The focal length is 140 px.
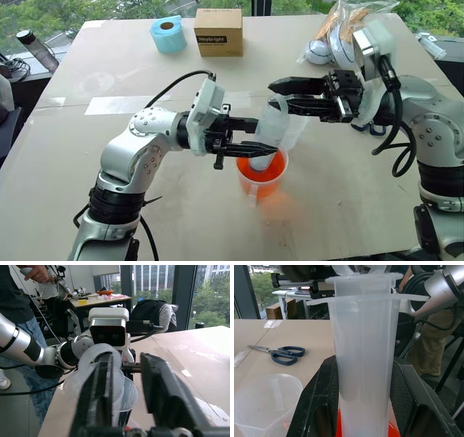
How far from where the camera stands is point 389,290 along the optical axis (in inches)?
2.66

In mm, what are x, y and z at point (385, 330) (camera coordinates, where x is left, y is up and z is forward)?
(-18, 11, 69)

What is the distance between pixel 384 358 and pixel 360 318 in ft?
0.082

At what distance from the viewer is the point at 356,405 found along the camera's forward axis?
0.285ft

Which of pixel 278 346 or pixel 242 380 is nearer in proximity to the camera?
pixel 242 380

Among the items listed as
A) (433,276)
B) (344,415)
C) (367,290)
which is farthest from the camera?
(433,276)

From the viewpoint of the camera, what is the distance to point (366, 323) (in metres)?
0.068

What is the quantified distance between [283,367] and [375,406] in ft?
0.996

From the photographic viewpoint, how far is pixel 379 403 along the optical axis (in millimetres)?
85

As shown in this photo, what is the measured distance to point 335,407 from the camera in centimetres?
7.1

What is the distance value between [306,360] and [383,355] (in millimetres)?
322

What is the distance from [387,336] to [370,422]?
0.185 ft

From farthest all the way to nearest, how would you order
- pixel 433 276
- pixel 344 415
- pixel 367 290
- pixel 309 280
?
pixel 433 276
pixel 309 280
pixel 344 415
pixel 367 290

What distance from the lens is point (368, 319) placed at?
0.067m

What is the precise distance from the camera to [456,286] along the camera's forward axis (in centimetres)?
23.6

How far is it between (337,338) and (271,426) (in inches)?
5.21

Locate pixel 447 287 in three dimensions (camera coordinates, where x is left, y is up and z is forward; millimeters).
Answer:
(-171, 114, 243)

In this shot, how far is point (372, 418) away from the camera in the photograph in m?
0.088

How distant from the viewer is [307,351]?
1.324 ft

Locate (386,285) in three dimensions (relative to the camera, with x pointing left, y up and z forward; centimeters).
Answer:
(-1.8, 3.2, 6.6)

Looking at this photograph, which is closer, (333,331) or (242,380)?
(333,331)

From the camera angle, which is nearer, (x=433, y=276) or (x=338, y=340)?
(x=338, y=340)
